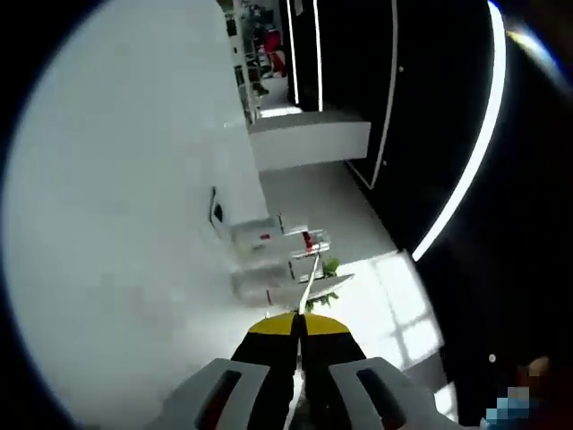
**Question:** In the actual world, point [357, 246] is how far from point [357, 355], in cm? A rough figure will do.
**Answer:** 288 cm or so.

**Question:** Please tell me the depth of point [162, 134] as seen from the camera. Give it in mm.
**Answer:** About 159 mm from the camera.

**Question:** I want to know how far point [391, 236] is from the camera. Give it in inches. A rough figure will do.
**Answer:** I'd say 111 in.

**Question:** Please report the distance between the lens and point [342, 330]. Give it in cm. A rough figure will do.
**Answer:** It's 8 cm away.

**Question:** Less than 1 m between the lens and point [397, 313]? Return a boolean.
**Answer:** false

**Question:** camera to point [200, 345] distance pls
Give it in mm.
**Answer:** I'd estimate 127 mm.

